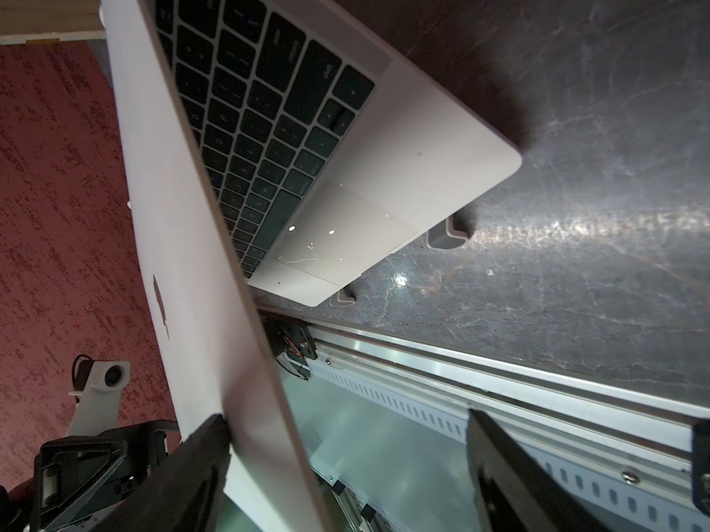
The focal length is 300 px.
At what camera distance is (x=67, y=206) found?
57.4cm

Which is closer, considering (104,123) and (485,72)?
(485,72)

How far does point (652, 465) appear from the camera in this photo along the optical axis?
0.713ft

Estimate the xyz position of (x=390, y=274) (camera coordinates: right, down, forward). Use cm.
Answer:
(3.6, 0.7, 30.6)

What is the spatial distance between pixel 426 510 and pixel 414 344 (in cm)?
36.3

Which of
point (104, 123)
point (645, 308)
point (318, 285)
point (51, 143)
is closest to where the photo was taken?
point (645, 308)

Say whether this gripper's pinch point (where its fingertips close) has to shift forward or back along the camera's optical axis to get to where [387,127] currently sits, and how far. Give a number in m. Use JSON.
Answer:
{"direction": "forward", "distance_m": 0.069}

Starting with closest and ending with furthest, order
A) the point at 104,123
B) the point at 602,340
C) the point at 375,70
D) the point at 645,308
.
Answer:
1. the point at 375,70
2. the point at 645,308
3. the point at 602,340
4. the point at 104,123

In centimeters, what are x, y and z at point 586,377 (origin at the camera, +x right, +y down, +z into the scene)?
(16.9, 7.6, 22.5)

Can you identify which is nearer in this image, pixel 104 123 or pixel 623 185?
pixel 623 185

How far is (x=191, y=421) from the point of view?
0.524ft

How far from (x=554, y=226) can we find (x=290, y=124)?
172 mm

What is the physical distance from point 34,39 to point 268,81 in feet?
1.359

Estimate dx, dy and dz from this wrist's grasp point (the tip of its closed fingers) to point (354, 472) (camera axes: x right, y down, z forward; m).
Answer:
(0.000, 0.388, 0.587)

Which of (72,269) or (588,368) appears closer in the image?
(588,368)

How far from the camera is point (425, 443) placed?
16.18 inches

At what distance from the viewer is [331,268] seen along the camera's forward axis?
30.9cm

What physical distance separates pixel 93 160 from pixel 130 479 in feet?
1.943

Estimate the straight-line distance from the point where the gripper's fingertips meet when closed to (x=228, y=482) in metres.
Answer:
0.067

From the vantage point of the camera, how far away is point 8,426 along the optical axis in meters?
0.526

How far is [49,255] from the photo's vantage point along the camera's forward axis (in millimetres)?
558

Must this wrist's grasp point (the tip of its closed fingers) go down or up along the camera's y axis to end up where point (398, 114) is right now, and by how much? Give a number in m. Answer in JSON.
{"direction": "up", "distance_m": 0.124}

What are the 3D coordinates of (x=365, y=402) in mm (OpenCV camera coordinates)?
(16, 200, 475)

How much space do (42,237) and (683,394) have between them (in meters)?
0.889

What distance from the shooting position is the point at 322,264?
11.98 inches

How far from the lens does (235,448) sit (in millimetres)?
97

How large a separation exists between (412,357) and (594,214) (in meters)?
0.225
